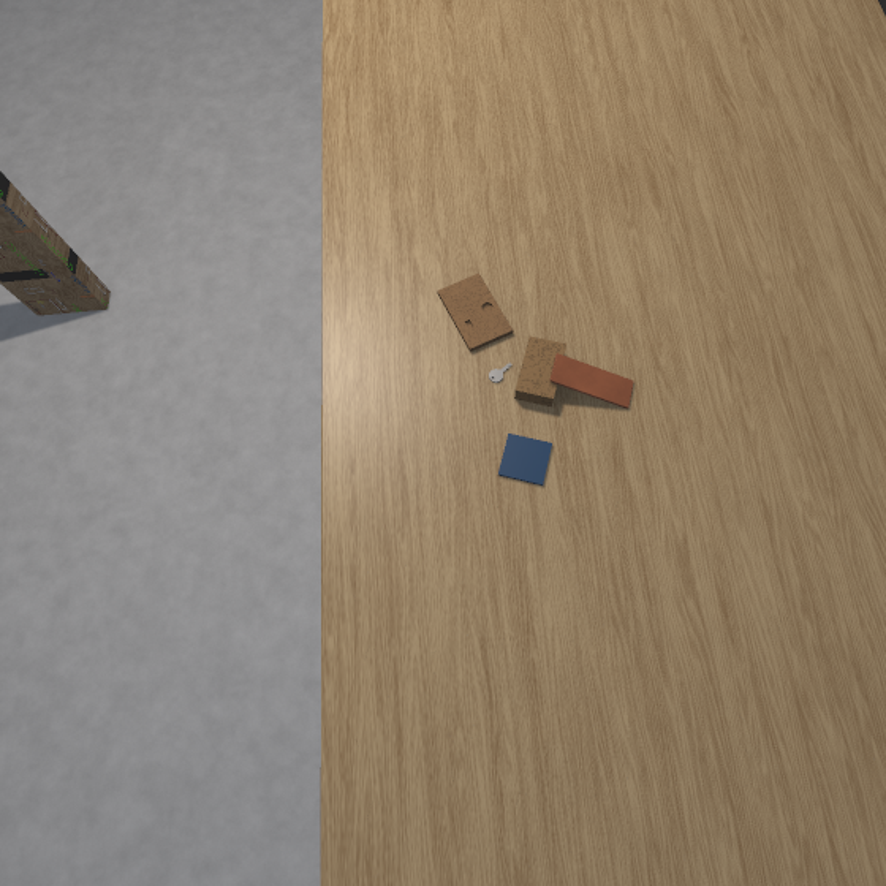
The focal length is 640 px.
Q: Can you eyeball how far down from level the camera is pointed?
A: 68°
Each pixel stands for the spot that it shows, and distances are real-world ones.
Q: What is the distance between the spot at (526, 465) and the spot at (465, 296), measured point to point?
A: 0.27 m
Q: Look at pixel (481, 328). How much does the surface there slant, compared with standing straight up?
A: 89°
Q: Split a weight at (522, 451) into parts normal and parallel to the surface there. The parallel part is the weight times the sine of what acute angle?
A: 0°
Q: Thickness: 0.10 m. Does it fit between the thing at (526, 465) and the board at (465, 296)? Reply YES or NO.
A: YES
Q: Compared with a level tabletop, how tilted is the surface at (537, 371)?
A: 0°
